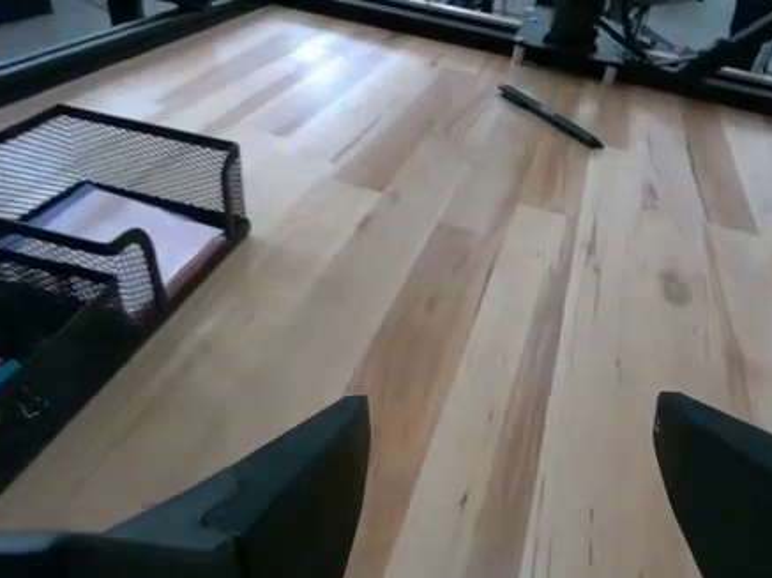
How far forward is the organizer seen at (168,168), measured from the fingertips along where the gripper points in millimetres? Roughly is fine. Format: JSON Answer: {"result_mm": 221}
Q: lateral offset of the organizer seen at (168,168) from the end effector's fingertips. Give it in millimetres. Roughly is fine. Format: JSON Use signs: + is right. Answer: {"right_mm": -174}
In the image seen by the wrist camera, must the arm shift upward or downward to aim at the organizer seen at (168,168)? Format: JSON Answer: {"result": "up"}
